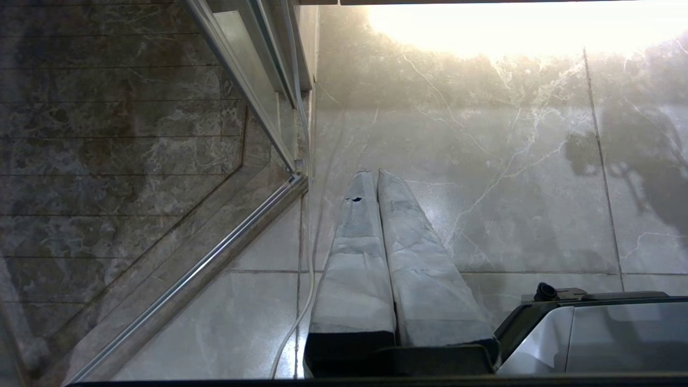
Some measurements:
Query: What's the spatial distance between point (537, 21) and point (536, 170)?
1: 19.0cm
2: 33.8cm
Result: 2: 33.8cm
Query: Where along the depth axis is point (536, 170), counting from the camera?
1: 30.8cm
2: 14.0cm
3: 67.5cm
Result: 3: 67.5cm
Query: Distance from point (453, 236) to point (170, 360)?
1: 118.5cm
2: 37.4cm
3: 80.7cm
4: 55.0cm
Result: 4: 55.0cm
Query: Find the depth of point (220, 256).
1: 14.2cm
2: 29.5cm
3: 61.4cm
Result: 3: 61.4cm
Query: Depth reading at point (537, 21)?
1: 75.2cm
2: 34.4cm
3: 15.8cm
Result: 1: 75.2cm
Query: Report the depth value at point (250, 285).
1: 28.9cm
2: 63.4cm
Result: 2: 63.4cm
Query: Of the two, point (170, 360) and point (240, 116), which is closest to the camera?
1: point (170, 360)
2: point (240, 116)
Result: 1: point (170, 360)
